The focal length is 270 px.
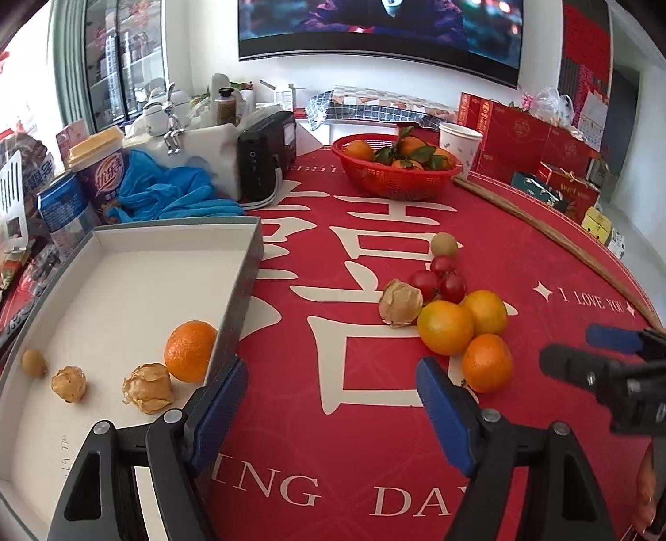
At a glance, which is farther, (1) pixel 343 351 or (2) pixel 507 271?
(2) pixel 507 271

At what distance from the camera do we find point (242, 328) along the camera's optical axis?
0.578ft

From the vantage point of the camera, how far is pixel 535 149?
106.8 centimetres

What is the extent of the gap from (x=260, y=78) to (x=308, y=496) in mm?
2072

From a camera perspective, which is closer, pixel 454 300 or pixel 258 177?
pixel 454 300

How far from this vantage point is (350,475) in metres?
0.11

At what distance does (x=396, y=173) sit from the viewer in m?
0.27

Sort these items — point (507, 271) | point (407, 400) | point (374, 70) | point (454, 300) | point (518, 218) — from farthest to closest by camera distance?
point (374, 70) → point (518, 218) → point (507, 271) → point (454, 300) → point (407, 400)

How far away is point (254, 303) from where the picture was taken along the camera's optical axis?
19.3 centimetres

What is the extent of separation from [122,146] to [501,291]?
0.44m

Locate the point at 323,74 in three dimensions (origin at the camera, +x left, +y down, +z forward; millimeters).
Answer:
(57, -1316, 1466)

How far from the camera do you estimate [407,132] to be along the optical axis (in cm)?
29.8

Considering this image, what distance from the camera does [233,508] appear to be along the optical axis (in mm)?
90

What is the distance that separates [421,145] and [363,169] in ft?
0.26

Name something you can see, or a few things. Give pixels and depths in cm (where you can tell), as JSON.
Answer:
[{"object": "round brownish fruit", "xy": [443, 244], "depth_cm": 22.1}, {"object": "husked fruit", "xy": [400, 302], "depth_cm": 16.9}, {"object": "black radio", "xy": [263, 161], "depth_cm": 27.0}, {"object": "white-lined tray", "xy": [130, 249], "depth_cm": 22.9}, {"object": "small brown fruit", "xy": [33, 362]}, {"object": "paper cup", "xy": [462, 143], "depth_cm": 34.6}]

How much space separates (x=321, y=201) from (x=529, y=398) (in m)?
0.28

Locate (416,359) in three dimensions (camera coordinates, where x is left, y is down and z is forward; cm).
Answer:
(-5.3, 5.6, 16.1)

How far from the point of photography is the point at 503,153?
44.42 inches
